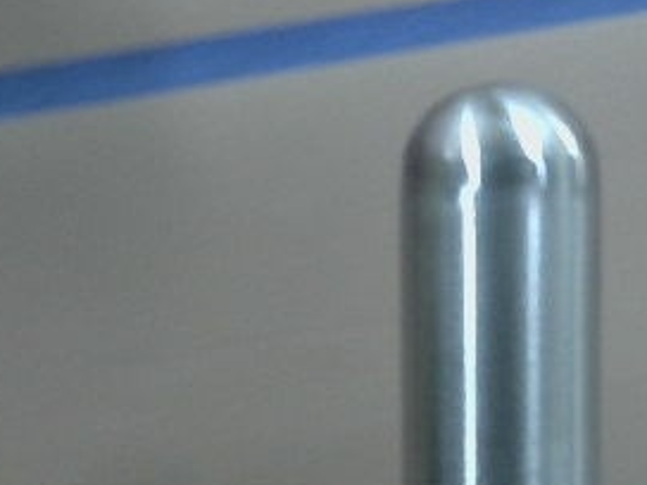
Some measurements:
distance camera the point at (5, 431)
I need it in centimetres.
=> 22.6 centimetres
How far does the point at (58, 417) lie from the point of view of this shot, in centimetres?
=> 22.7 centimetres
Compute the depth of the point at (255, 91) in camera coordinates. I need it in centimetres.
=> 22.5 centimetres
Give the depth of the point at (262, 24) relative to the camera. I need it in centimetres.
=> 22.4 centimetres
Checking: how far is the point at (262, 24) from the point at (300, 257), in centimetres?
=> 4.8 centimetres
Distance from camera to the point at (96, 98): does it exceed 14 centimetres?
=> yes
